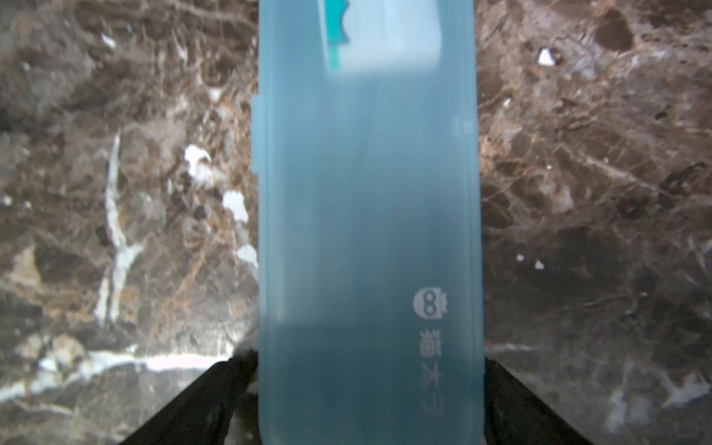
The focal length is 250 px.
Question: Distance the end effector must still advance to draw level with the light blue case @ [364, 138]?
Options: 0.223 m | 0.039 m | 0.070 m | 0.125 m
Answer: 0.039 m

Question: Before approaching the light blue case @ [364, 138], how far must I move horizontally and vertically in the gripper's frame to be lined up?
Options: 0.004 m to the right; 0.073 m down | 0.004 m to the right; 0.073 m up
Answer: 0.004 m to the right; 0.073 m up

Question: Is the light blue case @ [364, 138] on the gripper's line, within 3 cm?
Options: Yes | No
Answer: No

